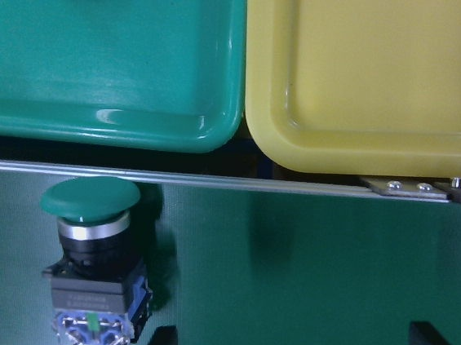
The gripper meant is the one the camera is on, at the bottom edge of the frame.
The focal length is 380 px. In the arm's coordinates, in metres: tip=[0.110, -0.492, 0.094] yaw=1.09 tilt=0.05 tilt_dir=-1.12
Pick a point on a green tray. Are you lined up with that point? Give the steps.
Green tray: pixel (124, 73)
Going straight down, the gripper lands at: (288, 300)
Offset right in the picture ≈ -0.096 m
Offset up in the picture ≈ 0.122 m
Picture right, in the arm's axes = (cos(yaw), sin(yaw)) = (cos(1.09), sin(1.09)) = (0.462, 0.887)
Picture up, in the arm's axes = (-sin(yaw), cos(yaw)) = (-0.887, 0.462)
Move = offset right * picture right + offset up * picture up = -0.096 * (0.462, 0.887) + 0.122 * (-0.887, 0.462) = (-0.153, -0.029) m
New position = tip + move = (0.110, -0.492) + (-0.153, -0.029) = (-0.043, -0.521) m
Length of the move = sqrt((-0.153)^2 + (-0.029)^2) = 0.156 m
Lined up (within 0.02 m)? 0.156 >= 0.02, so no
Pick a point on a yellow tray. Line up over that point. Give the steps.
Yellow tray: pixel (383, 87)
Going straight down, the gripper lands at: (288, 300)
Offset right in the picture ≈ 0.062 m
Offset up in the picture ≈ 0.110 m
Picture right, in the arm's axes = (cos(yaw), sin(yaw)) = (cos(1.09), sin(1.09)) = (0.462, 0.887)
Picture up, in the arm's axes = (-sin(yaw), cos(yaw)) = (-0.887, 0.462)
Move = offset right * picture right + offset up * picture up = 0.062 * (0.462, 0.887) + 0.110 * (-0.887, 0.462) = (-0.069, 0.106) m
New position = tip + move = (0.110, -0.492) + (-0.069, 0.106) = (0.041, -0.386) m
Length of the move = sqrt((-0.069)^2 + 0.106^2) = 0.126 m
Lined up before the move (within 0.02 m)? 0.126 >= 0.02, so no
